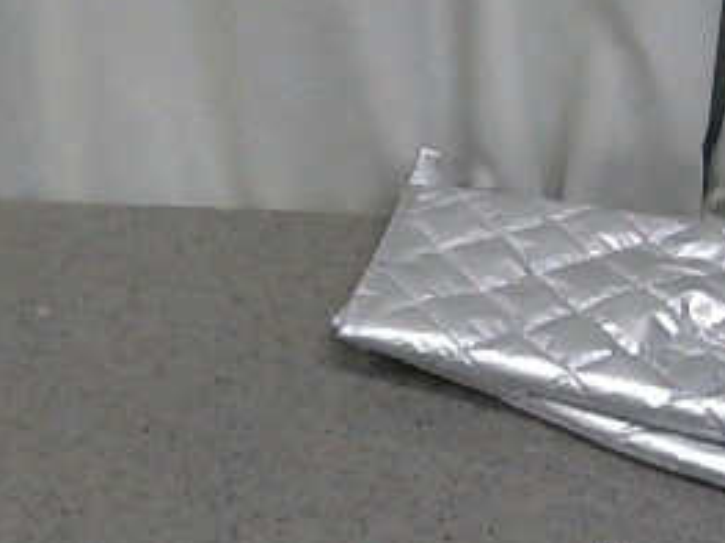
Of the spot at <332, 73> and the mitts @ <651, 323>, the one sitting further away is the spot at <332, 73>.
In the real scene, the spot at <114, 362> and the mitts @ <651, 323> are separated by 25.5 centimeters, point to point.
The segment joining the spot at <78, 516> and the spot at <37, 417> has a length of 6.8 centimeters.
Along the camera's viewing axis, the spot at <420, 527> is 45.0 centimeters out.
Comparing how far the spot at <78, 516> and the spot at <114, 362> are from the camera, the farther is the spot at <114, 362>.
